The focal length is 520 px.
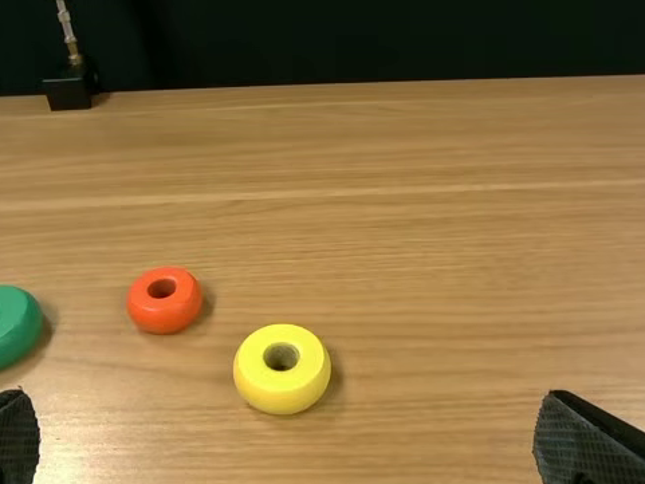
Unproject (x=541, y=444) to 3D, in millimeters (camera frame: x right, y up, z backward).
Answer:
(39, -36, -97)

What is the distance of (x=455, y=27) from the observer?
628 millimetres

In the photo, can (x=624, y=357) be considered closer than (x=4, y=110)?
Yes

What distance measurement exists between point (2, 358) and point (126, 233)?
128 mm

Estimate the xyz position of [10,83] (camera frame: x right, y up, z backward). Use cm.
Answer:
(-39.7, 20.1, -62.5)

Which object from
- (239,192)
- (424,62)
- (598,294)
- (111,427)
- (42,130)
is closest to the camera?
(111,427)

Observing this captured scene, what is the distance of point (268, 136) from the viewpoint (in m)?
0.494

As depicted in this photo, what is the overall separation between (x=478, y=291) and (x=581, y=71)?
1.564ft

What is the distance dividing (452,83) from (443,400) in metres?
0.427

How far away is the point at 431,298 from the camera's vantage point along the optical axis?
12.76 inches

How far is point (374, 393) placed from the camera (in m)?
0.269

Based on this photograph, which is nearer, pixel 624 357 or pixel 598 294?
pixel 624 357

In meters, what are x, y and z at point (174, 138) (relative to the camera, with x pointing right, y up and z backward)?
(-0.142, 0.099, -0.489)

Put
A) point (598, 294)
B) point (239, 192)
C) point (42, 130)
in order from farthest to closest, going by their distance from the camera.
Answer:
1. point (42, 130)
2. point (239, 192)
3. point (598, 294)

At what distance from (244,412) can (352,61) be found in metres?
0.501

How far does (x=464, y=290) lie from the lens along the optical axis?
13.00 inches

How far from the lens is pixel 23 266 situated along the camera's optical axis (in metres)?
0.343

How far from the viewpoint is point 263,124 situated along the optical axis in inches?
20.28

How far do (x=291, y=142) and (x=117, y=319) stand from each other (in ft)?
0.804

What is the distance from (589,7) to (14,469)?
0.722 m

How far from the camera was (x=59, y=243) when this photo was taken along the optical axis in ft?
1.188

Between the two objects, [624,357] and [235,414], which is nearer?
[235,414]

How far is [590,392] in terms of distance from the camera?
273 mm
